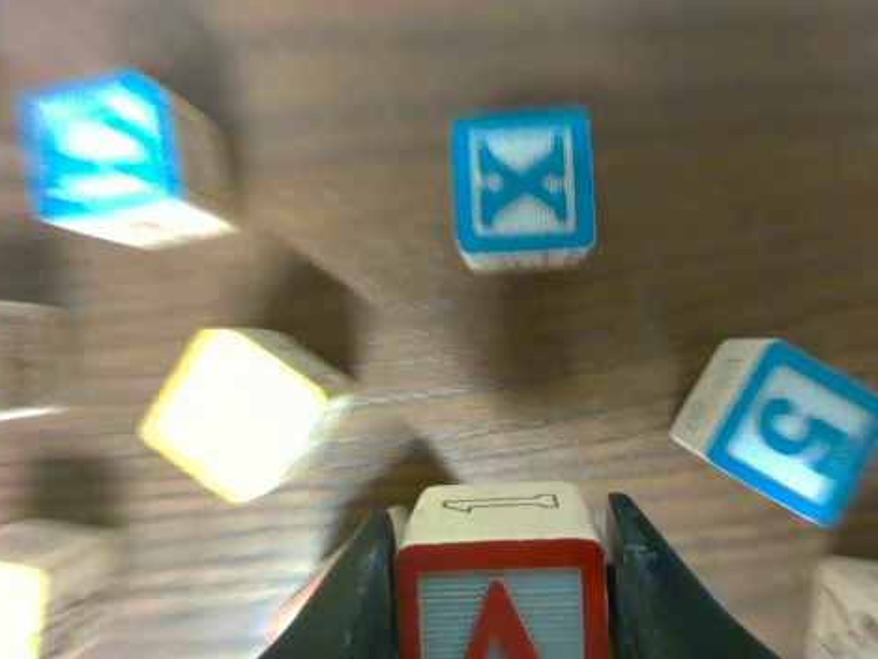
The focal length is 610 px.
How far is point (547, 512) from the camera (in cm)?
8.9
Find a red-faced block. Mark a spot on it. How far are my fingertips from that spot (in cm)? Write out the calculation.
Where the fingertips would meet: at (480, 557), depth ≈ 9.5 cm
Red-faced block: at (502, 601), depth ≈ 7.6 cm
Ahead = object depth - fingertip depth = 7.6 - 9.5 = -1.9 cm
Right of the fingertips ≈ 0.3 cm
Down from the fingertips ≈ -0.1 cm
Straight-line distance = sqrt(ahead^2 + right^2 + down^2) = sqrt((-1.9)^2 + 0.3^2 + (-0.1)^2) = 1.9 cm
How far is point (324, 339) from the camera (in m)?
0.166
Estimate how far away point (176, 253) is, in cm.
16.9
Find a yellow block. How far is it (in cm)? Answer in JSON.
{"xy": [240, 410], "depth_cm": 13.6}
